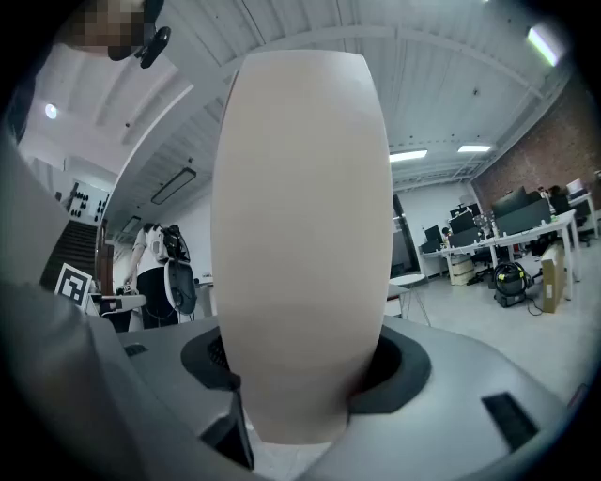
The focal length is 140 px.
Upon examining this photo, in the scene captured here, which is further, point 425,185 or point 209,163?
point 425,185

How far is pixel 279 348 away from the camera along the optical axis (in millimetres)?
58

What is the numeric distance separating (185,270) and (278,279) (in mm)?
1330

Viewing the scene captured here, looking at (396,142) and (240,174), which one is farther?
(396,142)

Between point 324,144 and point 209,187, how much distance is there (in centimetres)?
280.6

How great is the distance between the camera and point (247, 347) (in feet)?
0.189

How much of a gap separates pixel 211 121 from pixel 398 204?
4557 mm

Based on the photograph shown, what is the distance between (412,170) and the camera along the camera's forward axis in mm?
2817

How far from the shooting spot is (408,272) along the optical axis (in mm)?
3306

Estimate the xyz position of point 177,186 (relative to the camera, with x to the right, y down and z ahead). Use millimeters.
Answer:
(-1895, -839, 1690)

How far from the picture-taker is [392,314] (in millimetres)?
844

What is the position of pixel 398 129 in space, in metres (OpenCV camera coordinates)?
(1.635, -1.873, 1.722)

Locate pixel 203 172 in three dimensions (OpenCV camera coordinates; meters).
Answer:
(-1.667, -1.179, 2.015)

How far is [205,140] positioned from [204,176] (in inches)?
30.21

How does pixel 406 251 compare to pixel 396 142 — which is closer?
pixel 396 142

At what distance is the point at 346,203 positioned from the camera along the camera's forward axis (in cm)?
5.6

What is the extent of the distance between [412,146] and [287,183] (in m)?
3.528

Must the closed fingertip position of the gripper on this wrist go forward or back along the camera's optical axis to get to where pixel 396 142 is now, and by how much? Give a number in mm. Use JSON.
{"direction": "forward", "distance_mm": 1895}

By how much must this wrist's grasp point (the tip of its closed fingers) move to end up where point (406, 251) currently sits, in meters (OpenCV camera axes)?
(2.928, 0.228, 3.299)

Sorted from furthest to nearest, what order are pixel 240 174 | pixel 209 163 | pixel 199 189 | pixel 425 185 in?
1. pixel 425 185
2. pixel 199 189
3. pixel 209 163
4. pixel 240 174

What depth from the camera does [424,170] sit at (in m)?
2.765

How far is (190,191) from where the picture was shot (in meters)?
2.322

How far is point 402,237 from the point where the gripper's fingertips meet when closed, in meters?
4.434

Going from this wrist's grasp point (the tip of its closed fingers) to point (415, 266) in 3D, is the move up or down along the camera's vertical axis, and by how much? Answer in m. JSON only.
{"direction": "down", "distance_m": 0.638}

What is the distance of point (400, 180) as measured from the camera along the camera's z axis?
324.0cm

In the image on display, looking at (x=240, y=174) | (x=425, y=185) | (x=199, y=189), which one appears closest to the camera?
(x=240, y=174)

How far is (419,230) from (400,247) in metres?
0.728
